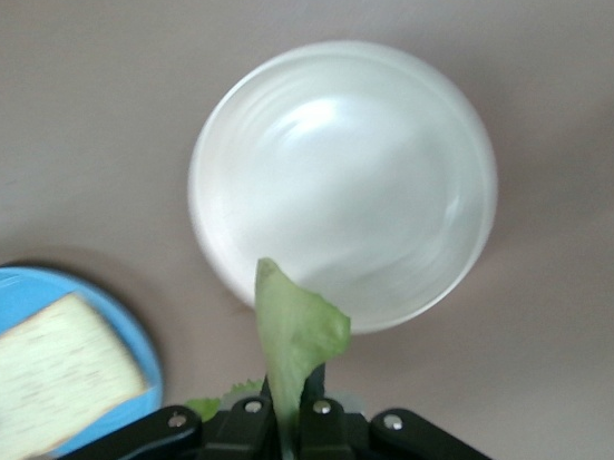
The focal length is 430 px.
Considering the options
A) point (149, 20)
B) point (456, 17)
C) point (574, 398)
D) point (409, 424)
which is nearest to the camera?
point (409, 424)

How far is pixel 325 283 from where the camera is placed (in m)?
0.33

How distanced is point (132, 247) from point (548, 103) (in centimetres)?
31.9

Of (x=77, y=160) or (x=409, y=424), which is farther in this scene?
(x=77, y=160)

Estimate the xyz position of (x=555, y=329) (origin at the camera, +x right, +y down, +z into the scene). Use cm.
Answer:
(19.0, 7.6, 32.1)

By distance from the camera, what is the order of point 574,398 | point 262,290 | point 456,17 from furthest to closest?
point 574,398, point 456,17, point 262,290

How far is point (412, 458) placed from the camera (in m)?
0.10

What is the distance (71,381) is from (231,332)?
14.1cm

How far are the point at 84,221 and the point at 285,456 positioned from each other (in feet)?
0.95

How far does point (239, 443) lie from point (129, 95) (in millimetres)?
270

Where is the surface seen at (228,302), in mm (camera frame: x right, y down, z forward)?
(-63, 59, 355)

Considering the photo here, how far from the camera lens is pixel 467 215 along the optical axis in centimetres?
28.3

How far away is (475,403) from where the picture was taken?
0.36m

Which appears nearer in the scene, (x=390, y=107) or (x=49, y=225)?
(x=390, y=107)

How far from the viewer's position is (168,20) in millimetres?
281

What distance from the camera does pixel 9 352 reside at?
363 millimetres

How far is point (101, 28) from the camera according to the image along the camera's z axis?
0.950 feet

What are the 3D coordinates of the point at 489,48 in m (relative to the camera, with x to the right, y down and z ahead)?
(0.113, -0.112, 0.257)

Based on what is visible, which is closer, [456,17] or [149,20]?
[456,17]

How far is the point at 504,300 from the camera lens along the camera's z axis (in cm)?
31.8

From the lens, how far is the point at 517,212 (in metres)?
0.29

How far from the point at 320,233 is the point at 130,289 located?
0.559ft

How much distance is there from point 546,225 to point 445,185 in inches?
3.15
